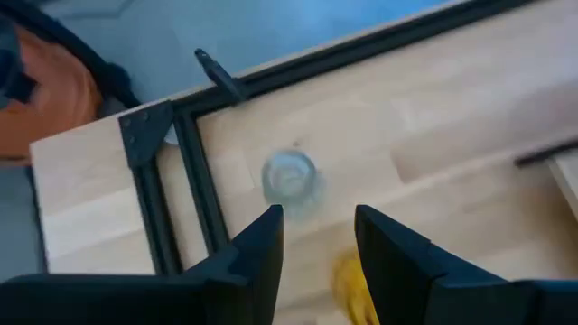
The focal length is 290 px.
Operator: What's the planar correction from the current tool axis to the black frame rail at (179, 112)? Use cm.
Robot: 13.6 to the left, then 0.1 up
Operator: How much does the wrist need to advance for the fingertips to be even with the black frame rail at (179, 112)? Use cm.
Robot: 22.8
